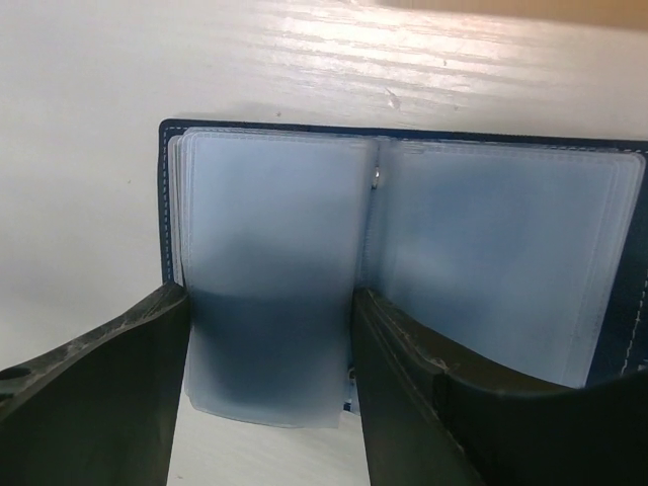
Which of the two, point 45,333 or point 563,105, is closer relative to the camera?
point 563,105

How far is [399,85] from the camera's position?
13.6 cm

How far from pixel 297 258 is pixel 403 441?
0.196 ft

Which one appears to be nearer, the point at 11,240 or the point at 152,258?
the point at 152,258

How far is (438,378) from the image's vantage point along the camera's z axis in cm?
7.3

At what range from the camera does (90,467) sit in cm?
6.6

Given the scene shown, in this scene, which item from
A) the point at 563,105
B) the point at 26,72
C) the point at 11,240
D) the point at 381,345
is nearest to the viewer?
the point at 381,345

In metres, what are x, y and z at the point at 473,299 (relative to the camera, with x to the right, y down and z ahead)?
(0.045, 0.017, 0.137)

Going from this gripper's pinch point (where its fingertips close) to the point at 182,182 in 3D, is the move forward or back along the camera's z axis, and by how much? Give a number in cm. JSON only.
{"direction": "back", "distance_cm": 1.8}

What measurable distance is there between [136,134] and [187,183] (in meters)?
0.06

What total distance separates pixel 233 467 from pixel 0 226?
16.2 cm

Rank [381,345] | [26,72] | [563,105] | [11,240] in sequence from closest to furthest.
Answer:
[381,345]
[563,105]
[26,72]
[11,240]

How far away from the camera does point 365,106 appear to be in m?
0.14

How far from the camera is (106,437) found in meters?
0.07

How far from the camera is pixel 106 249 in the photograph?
0.601 ft

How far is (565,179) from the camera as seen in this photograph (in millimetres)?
126

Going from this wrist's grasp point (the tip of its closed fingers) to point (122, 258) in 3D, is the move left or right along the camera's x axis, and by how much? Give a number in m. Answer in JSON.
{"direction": "left", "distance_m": 0.070}

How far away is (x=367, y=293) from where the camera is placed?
131 mm

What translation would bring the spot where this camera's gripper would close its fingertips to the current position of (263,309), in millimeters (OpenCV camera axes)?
(-1, 3, -13)

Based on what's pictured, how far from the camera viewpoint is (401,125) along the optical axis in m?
0.14

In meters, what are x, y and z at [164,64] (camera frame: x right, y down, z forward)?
(-0.059, -0.066, 0.155)

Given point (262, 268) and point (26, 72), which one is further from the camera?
point (26, 72)

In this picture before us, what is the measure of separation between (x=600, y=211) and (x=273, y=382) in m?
0.11

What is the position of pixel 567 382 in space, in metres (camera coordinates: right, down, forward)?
(0.073, 0.042, 0.139)

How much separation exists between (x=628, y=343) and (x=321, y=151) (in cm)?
10.4

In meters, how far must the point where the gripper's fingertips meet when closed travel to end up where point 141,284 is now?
0.07

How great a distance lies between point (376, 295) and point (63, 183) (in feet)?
0.48
